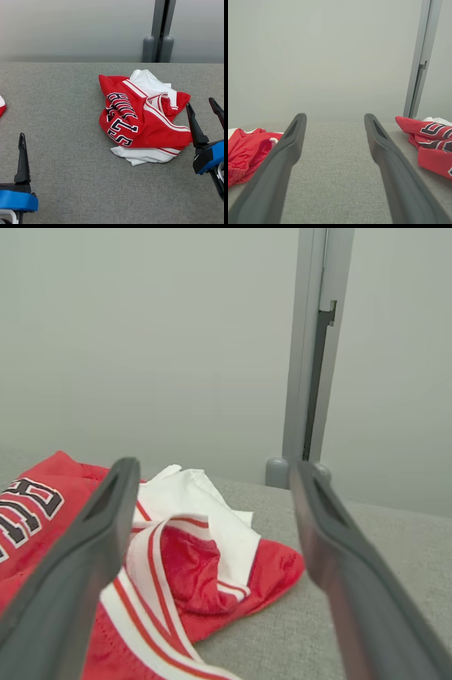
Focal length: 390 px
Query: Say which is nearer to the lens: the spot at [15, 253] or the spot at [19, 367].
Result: The spot at [15, 253]
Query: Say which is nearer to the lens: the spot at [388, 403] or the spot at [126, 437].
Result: The spot at [388, 403]
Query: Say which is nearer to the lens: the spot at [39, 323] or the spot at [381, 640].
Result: The spot at [381, 640]
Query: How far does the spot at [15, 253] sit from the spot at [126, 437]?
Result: About 36.2cm
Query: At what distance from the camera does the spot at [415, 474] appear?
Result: About 59.5cm
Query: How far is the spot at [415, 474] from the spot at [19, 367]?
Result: About 74.0cm
